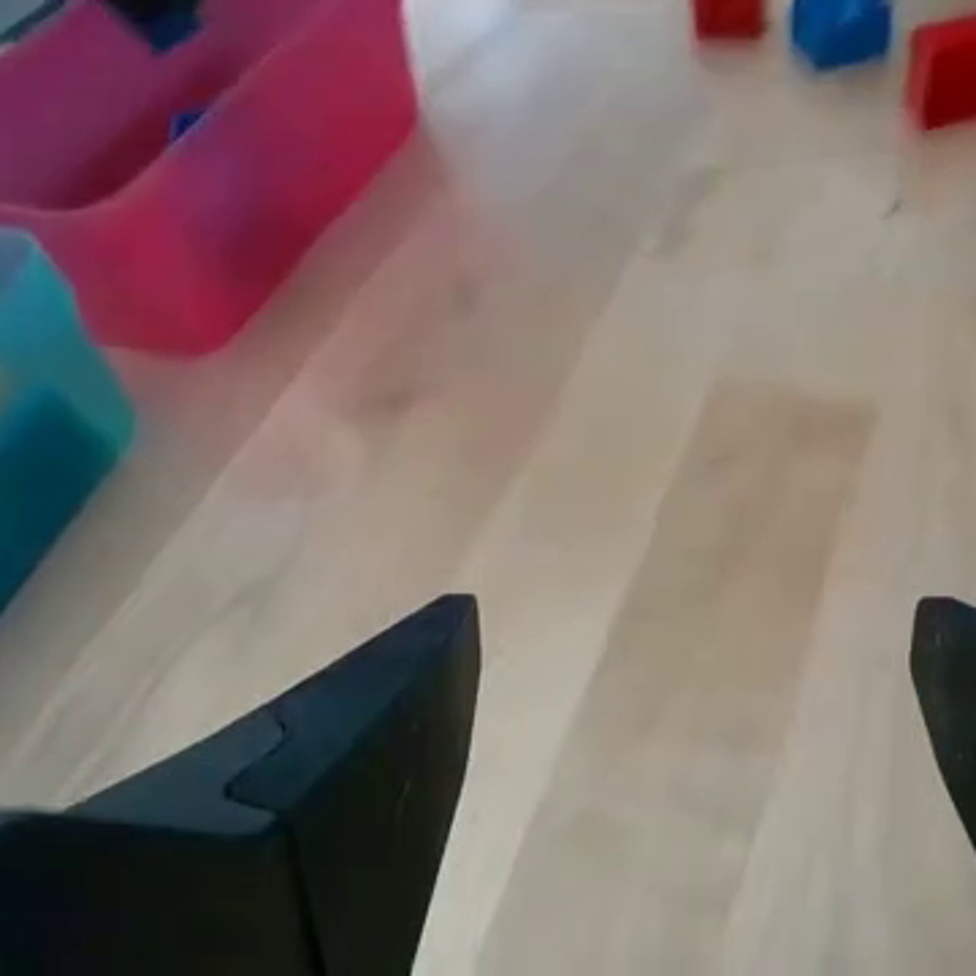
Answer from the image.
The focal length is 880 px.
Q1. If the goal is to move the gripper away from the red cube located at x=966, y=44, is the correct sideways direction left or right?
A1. Left.

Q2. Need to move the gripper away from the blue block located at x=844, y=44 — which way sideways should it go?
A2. Left.

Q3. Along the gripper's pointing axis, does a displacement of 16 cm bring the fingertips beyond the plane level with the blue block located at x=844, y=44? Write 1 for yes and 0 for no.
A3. 0

